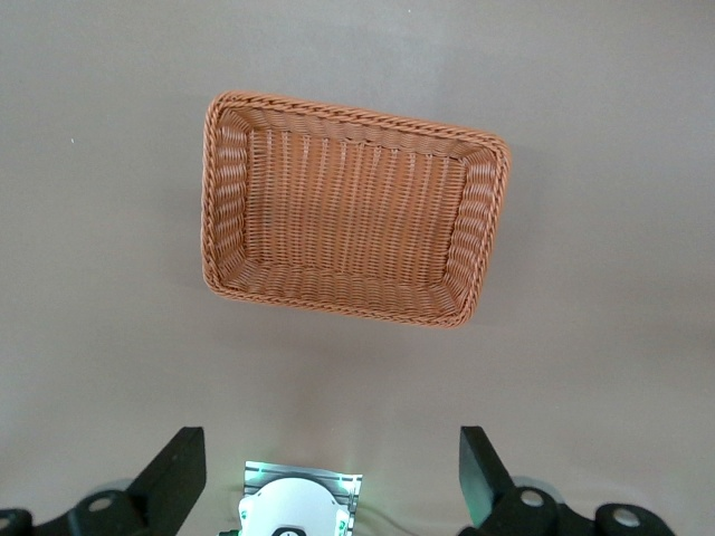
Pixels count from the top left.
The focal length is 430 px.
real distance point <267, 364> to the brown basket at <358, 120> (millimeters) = 375
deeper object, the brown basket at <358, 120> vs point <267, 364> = point <267, 364>
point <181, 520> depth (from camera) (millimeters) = 133
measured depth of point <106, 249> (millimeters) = 580
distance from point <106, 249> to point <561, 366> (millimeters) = 673
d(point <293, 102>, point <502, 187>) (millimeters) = 251
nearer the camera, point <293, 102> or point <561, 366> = point <293, 102>
